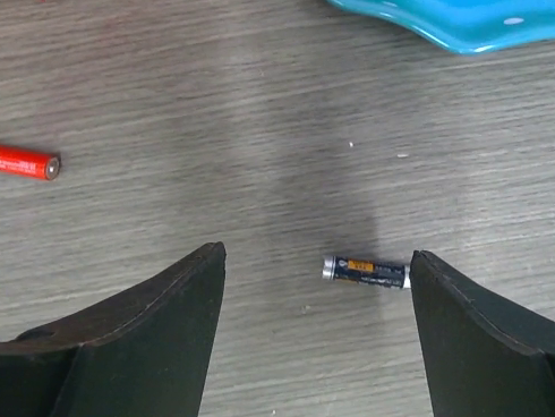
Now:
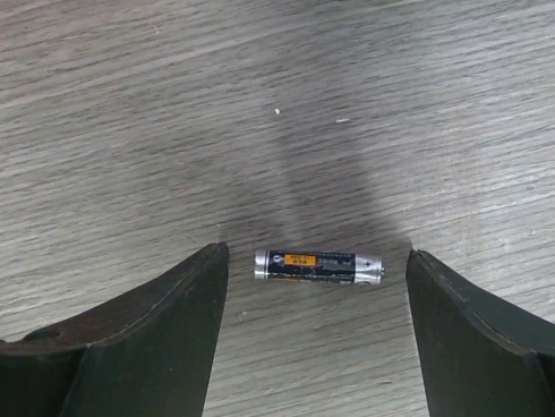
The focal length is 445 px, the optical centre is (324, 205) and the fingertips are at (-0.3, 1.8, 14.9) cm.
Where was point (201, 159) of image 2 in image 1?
[285, 177]
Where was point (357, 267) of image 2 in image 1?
[405, 276]
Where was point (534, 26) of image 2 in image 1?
out of view
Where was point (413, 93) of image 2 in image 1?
[461, 138]
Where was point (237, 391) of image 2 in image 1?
[293, 373]
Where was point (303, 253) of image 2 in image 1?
[363, 260]
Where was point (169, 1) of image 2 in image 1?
[274, 51]
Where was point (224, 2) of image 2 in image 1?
[317, 56]
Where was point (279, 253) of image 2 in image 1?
[343, 259]
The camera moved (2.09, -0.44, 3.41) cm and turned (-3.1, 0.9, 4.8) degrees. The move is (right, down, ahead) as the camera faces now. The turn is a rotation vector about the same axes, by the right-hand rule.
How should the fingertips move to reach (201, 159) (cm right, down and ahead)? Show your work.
Same point in image 1: (285, 177)
Lens distortion: small
Without the rotation = (285, 177) rotated by (3.1, -0.9, -4.8) degrees = (275, 156)
Disparity in x = 275 - 201 = 74 px
Pixels from centre = 275 - 324 = -49 px
Depth = (focal length * move right - pixels from centre * move ahead) / disparity = (445 * 2.09 - (-49) * 3.41) / 74 = (930.05 - (-167.09)) / 74 = 1097.14 / 74 = 14.8 cm
Right of the camera = (x - centre x) * depth / focal length = (201 - 324) * 14.8 / 445 = -4.1 cm
Down from the camera = (y - centre y) * depth / focal length = (159 - 205) * 14.8 / 445 = -1.5 cm
From the fingertips = (right, down, depth) - fingertips = (-4.1, -1.5, 14.8) - (-0.3, 1.8, 14.9) = (-3.8, -3.3, -0.1) cm
Between the fingers? no
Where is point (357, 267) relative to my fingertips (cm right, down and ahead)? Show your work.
Same point in image 1: (405, 276)
Lens distortion: small
Without the rotation = (405, 276) rotated by (3.1, -0.9, -4.8) degrees = (402, 245)
Disparity in x = 402 - 357 = 45 px
Pixels from centre = 402 - 324 = 78 px
Depth = (focal length * move right - pixels from centre * move ahead) / disparity = (445 * 2.09 - 78 * 3.41) / 45 = (930.05 - 265.98) / 45 = 664.07 / 45 = 14.8 cm
Right of the camera = (x - centre x) * depth / focal length = (357 - 324) * 14.8 / 445 = 1.1 cm
Down from the camera = (y - centre y) * depth / focal length = (267 - 205) * 14.8 / 445 = 2.1 cm
From the fingertips = (right, down, depth) - fingertips = (1.1, 2.1, 14.8) - (-0.3, 1.8, 14.9) = (1.4, 0.3, -0.1) cm
Between the fingers? yes
